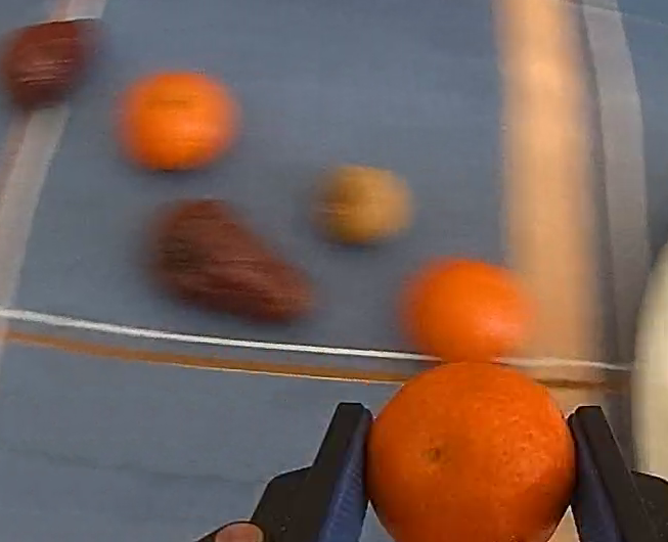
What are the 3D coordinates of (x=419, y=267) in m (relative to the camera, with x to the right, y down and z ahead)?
(0.030, -0.001, 0.216)

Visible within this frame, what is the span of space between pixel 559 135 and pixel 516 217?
0.136ft

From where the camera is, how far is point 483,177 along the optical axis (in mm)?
227

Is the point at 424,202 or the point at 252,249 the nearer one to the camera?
the point at 252,249

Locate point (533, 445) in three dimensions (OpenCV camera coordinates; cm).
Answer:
(3.1, 2.9, 9.5)

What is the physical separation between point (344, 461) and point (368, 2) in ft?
0.712

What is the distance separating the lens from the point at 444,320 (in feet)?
0.610

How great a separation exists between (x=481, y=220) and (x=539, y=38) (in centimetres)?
9.4

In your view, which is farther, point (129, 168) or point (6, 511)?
point (129, 168)

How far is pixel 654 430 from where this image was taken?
16.6cm

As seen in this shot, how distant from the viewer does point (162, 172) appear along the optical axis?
229 millimetres

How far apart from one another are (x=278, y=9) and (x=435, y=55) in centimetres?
7.1

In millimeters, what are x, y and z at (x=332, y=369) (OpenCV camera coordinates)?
(-1, 32, 204)

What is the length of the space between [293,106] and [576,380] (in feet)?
0.479

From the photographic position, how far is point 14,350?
0.204 metres

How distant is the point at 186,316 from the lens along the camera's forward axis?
0.688 ft

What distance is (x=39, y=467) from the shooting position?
0.190 m

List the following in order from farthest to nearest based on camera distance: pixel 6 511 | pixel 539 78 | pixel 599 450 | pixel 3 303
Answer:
pixel 539 78
pixel 3 303
pixel 6 511
pixel 599 450

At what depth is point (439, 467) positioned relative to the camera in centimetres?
9.5

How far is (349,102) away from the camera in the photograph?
0.237 m

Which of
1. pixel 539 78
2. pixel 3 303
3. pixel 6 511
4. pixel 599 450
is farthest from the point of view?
pixel 539 78

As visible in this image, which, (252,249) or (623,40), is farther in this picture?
(623,40)
